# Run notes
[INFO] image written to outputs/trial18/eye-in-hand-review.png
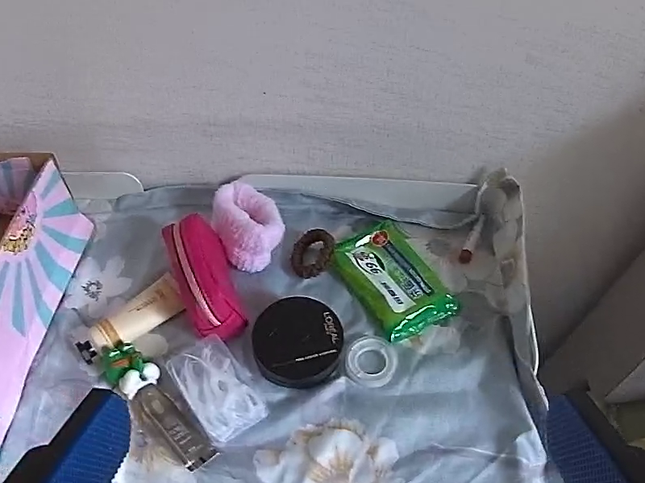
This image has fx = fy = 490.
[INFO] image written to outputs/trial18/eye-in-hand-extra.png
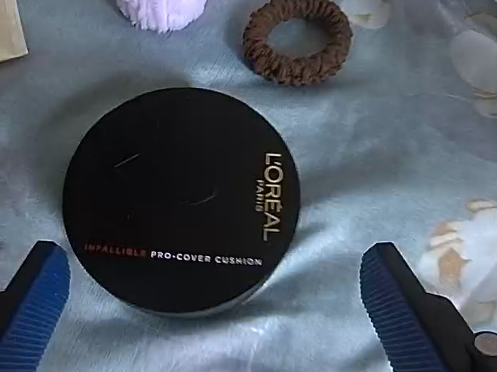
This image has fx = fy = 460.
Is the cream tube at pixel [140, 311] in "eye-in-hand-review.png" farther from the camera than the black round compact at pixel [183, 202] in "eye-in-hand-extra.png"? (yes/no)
Yes
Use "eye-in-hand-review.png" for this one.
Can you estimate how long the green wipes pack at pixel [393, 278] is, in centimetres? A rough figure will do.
10 centimeters
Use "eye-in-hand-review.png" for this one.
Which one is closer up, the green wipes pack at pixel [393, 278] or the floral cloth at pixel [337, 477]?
The floral cloth
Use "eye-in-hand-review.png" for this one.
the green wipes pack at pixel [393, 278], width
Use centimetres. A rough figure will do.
7 centimeters
